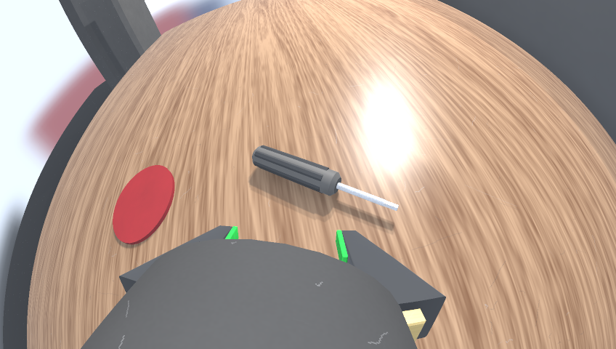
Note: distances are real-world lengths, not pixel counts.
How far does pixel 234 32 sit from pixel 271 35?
5.72 inches

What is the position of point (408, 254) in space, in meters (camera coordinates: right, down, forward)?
(0.066, 0.052, 0.136)

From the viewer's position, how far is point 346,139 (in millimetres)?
202

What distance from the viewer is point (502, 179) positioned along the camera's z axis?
14.9 centimetres

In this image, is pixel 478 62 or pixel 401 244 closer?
pixel 401 244

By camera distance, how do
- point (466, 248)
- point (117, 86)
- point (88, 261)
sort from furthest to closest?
point (117, 86)
point (88, 261)
point (466, 248)

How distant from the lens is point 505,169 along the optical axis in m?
0.153

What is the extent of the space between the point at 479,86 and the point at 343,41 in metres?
0.214

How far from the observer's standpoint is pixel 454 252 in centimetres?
12.9

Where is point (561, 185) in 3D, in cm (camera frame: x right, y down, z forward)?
(24.7, 1.1, 12.7)

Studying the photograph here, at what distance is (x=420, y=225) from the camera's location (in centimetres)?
14.6

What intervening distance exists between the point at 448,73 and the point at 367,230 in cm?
23.6

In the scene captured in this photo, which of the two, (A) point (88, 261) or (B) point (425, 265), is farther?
(A) point (88, 261)

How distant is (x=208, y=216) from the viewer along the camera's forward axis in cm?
18.0

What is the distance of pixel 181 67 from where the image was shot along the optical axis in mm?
401

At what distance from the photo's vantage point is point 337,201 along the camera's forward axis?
0.554ft

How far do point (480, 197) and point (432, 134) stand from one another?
0.072m
